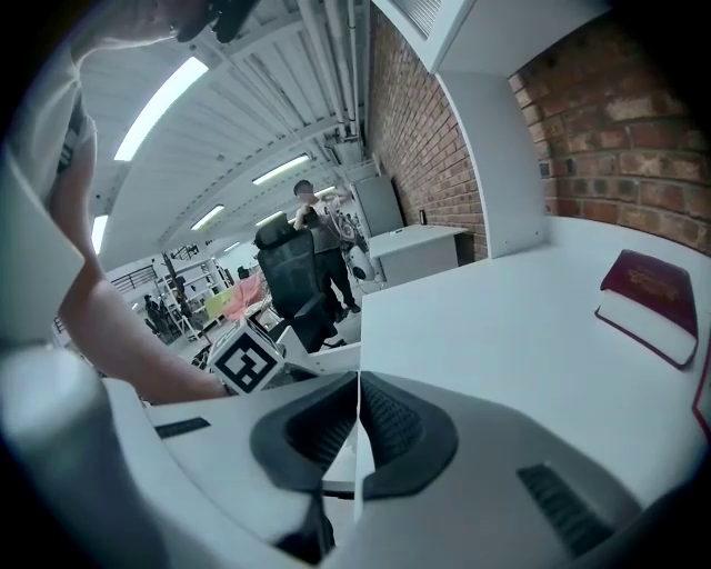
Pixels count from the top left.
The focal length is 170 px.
Give the pixel coordinates of any desktop. (Use 'unknown' if it's out of view.) (500, 323)
Estimate the real-world distance between point (290, 342) and point (258, 166). Use cm. Roughly is fine. Straight line: 363 centimetres.
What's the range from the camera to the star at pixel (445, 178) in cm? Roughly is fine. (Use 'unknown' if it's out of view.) unknown
